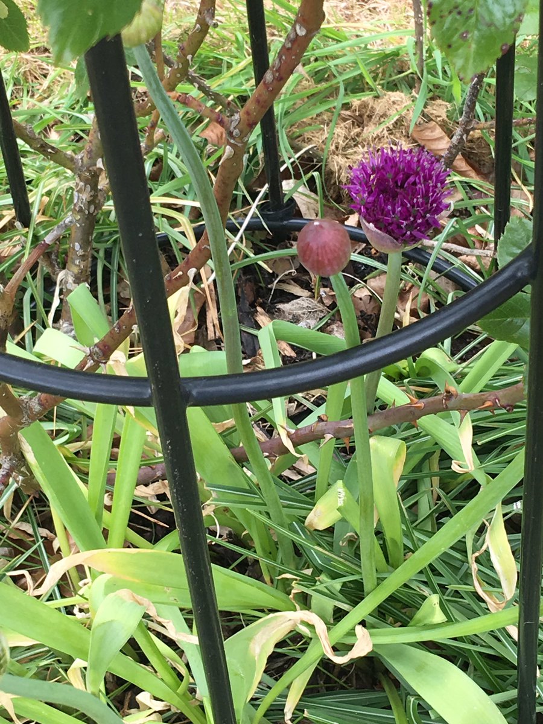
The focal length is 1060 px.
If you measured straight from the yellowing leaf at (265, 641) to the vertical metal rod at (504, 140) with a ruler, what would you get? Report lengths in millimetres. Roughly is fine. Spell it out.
Five hundred eighty-four millimetres.
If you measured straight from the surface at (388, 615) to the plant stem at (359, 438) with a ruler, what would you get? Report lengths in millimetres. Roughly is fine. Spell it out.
Two hundred thirty-nine millimetres.
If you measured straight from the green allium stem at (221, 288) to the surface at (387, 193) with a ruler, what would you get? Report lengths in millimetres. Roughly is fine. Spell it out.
One hundred sixty-eight millimetres.
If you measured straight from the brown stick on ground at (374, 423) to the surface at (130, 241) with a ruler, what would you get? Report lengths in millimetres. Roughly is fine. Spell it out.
Four hundred fifty-nine millimetres.
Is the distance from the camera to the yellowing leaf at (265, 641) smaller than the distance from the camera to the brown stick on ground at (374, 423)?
Yes.
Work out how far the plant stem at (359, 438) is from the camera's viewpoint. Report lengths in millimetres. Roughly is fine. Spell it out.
Eight hundred seventy millimetres.
